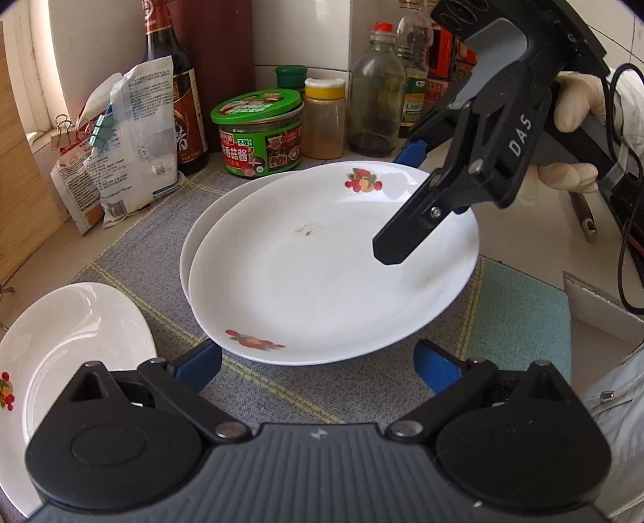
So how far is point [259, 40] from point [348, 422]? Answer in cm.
It's about 45.9 centimetres.
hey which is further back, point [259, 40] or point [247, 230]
Point [259, 40] is the farther one.
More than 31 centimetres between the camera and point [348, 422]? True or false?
False
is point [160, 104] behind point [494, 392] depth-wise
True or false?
True
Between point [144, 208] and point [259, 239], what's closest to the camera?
Should be point [259, 239].
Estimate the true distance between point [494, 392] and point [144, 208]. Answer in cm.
Best guess: 34.6 centimetres.
